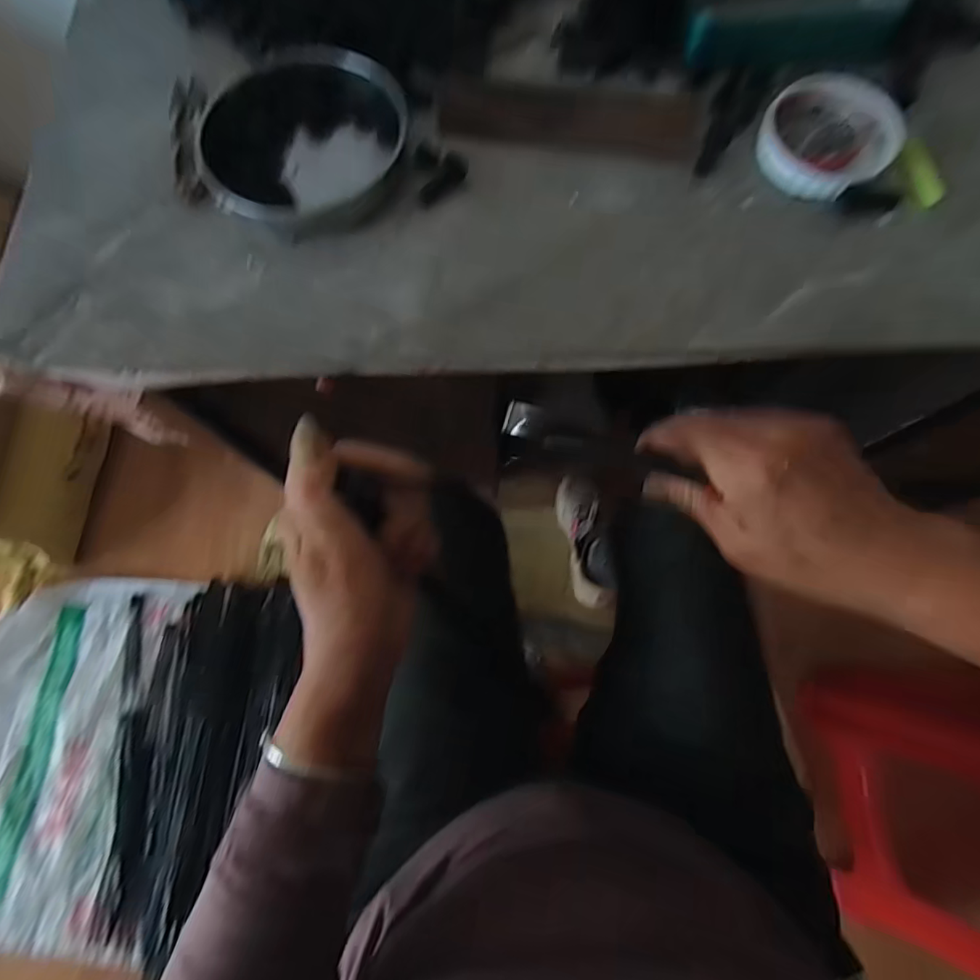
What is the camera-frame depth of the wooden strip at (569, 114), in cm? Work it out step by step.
Edges: (435, 108), (702, 126)
Real span across the view ≈ 19.5 cm
Span in pixels = √((702 − 435)² + (126 − 108)²) = 268 px
Focal length ≈ 530 px
Depth = focal length × real span / span in pixels = 530 × 19.5 / 268 = 38.6 cm
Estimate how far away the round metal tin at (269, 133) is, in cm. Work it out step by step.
Edges: (196, 137), (406, 137)
Real span across the view ≈ 14.7 cm
Span in pixels = 406 − 196 = 210 px
Depth = focal length × real span / span in pixels = 530 × 14.7 / 210 = 37.1 cm
